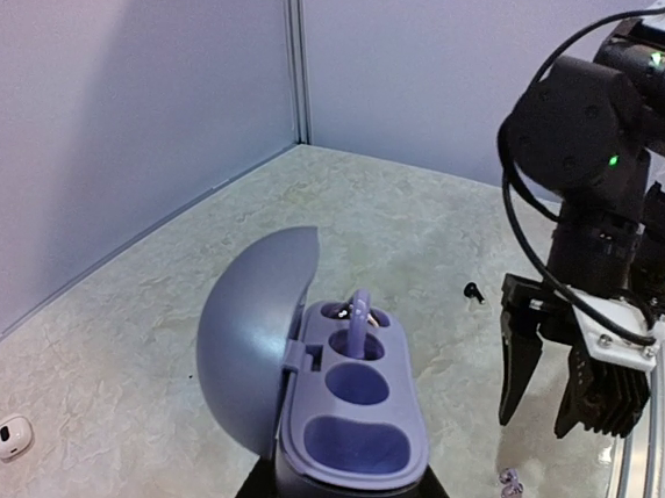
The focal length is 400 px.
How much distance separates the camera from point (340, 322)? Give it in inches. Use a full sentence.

Relative to the camera, point (340, 322) sits at a depth of 3.7 in.

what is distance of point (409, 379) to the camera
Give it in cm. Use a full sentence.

The z-distance from the camera to point (409, 379) is 8.0 cm.

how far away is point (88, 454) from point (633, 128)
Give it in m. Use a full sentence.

The estimated distance from point (88, 454) to point (633, 128) is 0.494 m.

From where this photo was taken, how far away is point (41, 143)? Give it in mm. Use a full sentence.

The distance from the camera to point (41, 143) is 441 mm.

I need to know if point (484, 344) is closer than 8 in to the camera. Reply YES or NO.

NO.

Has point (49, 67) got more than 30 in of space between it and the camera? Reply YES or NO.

NO.

